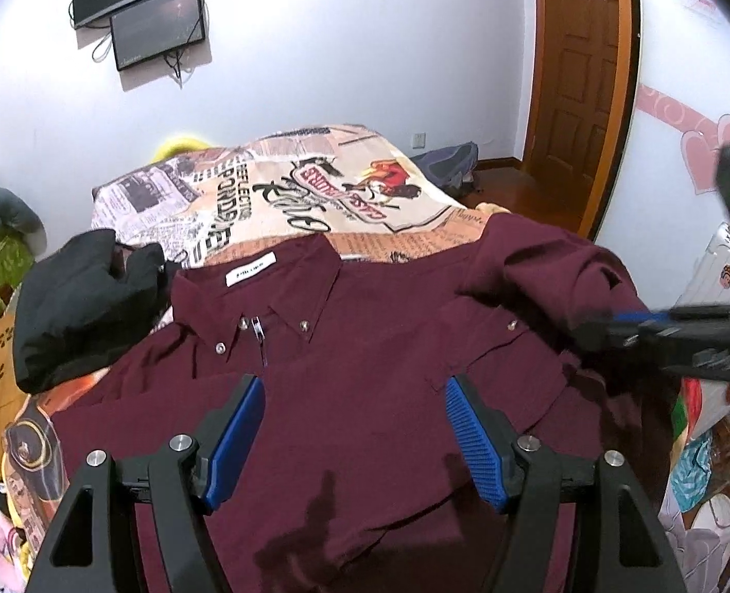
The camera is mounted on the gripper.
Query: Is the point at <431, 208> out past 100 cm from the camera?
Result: no
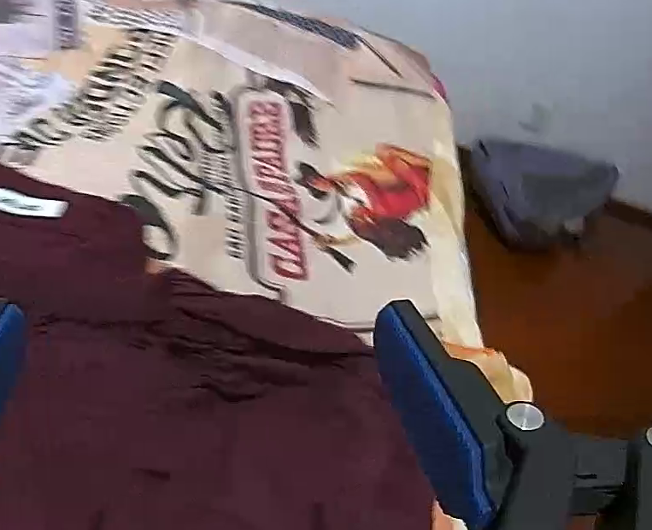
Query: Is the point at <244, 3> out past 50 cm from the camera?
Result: yes
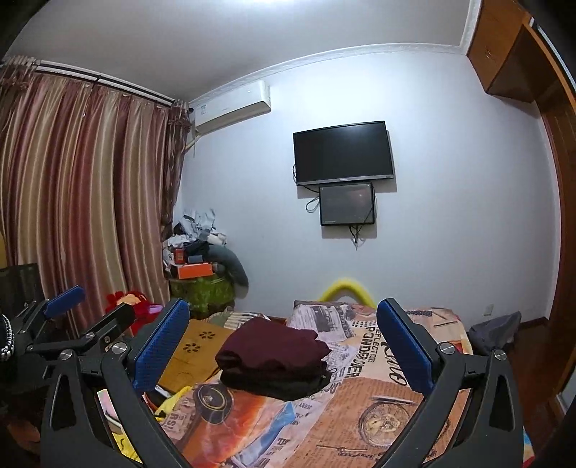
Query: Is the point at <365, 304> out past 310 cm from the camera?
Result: no
